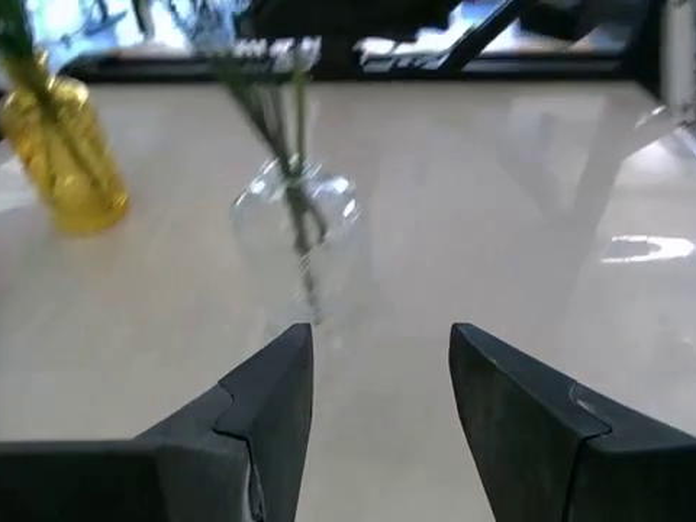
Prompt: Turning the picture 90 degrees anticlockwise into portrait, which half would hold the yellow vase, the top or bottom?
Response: bottom

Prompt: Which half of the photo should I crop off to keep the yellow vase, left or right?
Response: right

